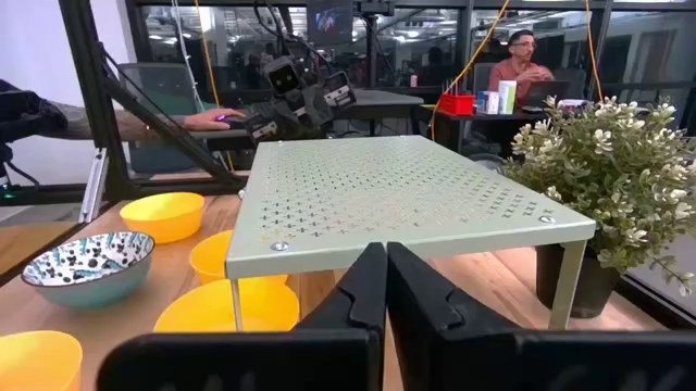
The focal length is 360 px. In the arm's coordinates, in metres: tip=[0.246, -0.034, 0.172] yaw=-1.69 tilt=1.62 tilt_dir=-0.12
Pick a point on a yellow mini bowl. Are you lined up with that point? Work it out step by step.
Yellow mini bowl: pixel (209, 253)
Spot straight below the gripper: (388, 372)
Error right in the picture ≈ -0.198 m
Error up in the picture ≈ 0.299 m
Picture right, in the arm's axes = (cos(yaw), sin(yaw)) = (cos(-1.69), sin(-1.69)) = (-0.119, -0.993)
Picture up, in the arm's axes = (-sin(yaw), cos(yaw)) = (0.993, -0.119)
Move = error right × picture right + error up × picture up = -0.198 × (-0.119, -0.993) + 0.299 × (0.993, -0.119) = (0.320, 0.161) m
Goal = tip + move = (0.246, -0.034) + (0.320, 0.161) = (0.566, 0.127) m
Distance to move = √(0.320² + 0.161²) = 0.358 m
Lined up (within 0.02 m)? 0.358 ≥ 0.02, so no
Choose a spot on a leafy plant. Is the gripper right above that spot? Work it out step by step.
Leafy plant: pixel (607, 164)
Spot straight below the gripper: (388, 372)
Error right in the picture ≈ 0.190 m
Error up in the picture ≈ 0.179 m
Picture right, in the arm's axes = (cos(yaw), sin(yaw)) = (cos(-1.69), sin(-1.69)) = (-0.119, -0.993)
Picture up, in the arm's axes = (-sin(yaw), cos(yaw)) = (0.993, -0.119)
Move = error right × picture right + error up × picture up = 0.190 × (-0.119, -0.993) + 0.179 × (0.993, -0.119) = (0.155, -0.210) m
Goal = tip + move = (0.246, -0.034) + (0.155, -0.210) = (0.401, -0.244) m
Distance to move = √(0.155² + (-0.210)²) = 0.261 m
Lined up (within 0.02 m)? 0.261 ≥ 0.02, so no
